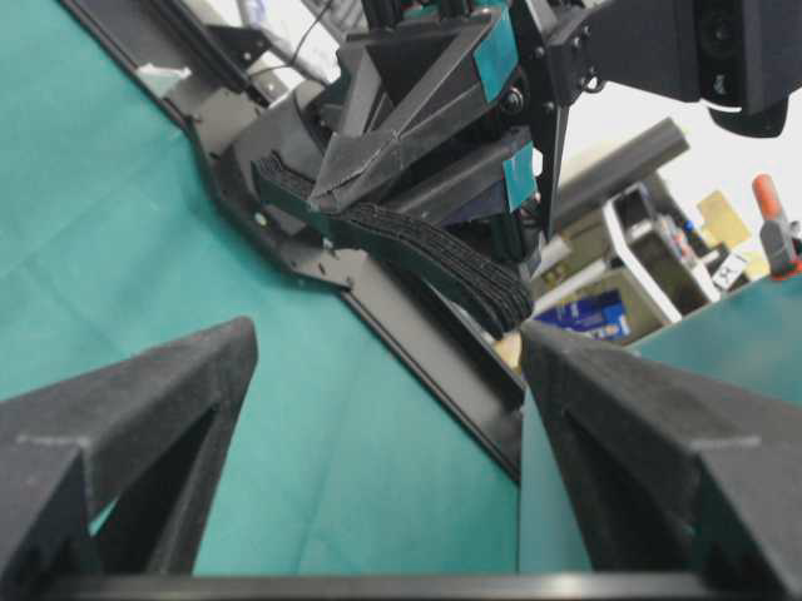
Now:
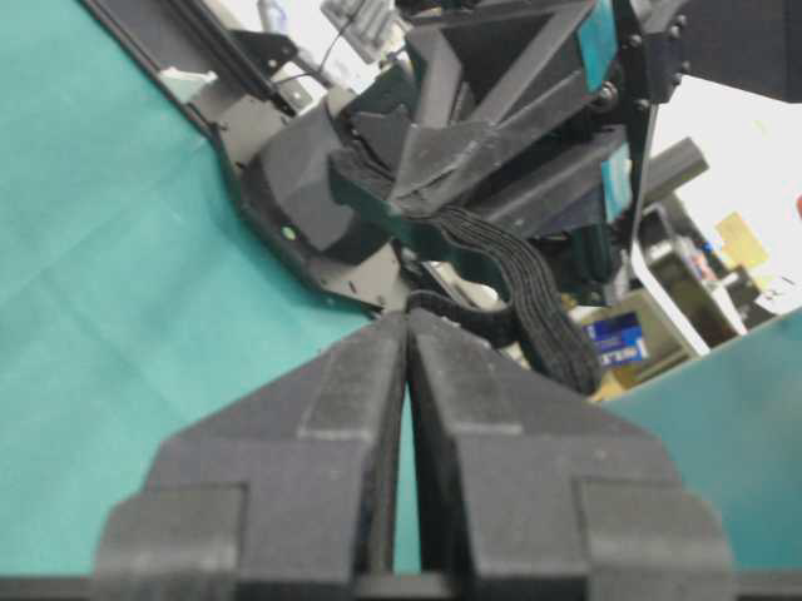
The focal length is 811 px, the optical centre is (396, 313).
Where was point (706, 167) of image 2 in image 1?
[686, 147]
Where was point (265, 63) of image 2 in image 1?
[240, 56]
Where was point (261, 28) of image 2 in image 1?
[239, 19]
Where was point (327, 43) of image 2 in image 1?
[303, 32]
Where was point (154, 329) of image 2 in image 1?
[131, 310]
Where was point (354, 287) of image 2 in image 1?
[323, 269]
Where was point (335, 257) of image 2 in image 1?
[305, 241]
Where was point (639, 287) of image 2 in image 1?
[620, 265]
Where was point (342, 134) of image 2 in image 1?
[311, 125]
